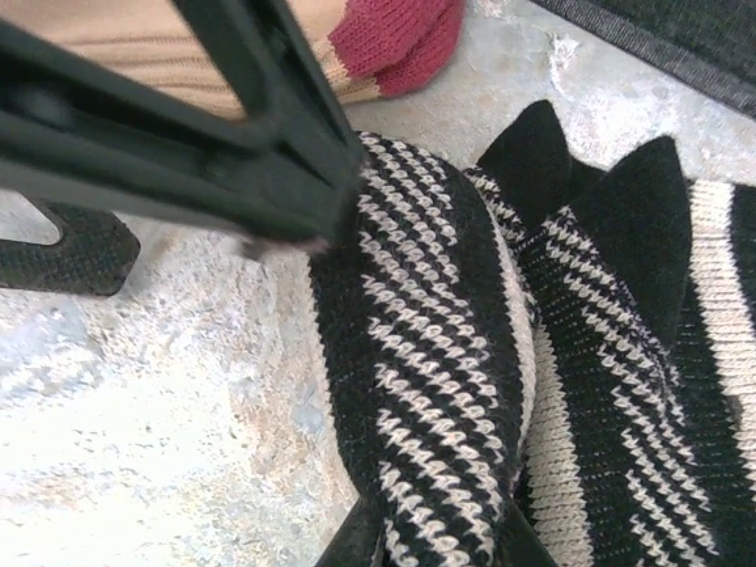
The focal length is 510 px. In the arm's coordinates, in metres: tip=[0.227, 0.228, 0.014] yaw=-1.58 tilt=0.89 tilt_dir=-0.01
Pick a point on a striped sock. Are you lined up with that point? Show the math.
Striped sock: pixel (726, 314)
Where the gripper would land if it went straight down: (434, 502)
Gap right in the picture ≈ 0.068 m
Gap up in the picture ≈ 0.042 m
Picture right, in the arm's axes = (cos(yaw), sin(yaw)) = (cos(-1.58), sin(-1.58)) = (-0.009, -1.000)
Picture up, in the arm's axes = (-sin(yaw), cos(yaw)) = (1.000, -0.009)
Move = gap right × picture right + gap up × picture up = 0.068 × (-0.009, -1.000) + 0.042 × (1.000, -0.009) = (0.041, -0.068) m
Goal = tip + move = (0.227, 0.228) + (0.041, -0.068) = (0.268, 0.160) m
Length of the move = √(0.041² + (-0.068)²) = 0.079 m
Lined up (within 0.02 m)? 0.079 ≥ 0.02, so no
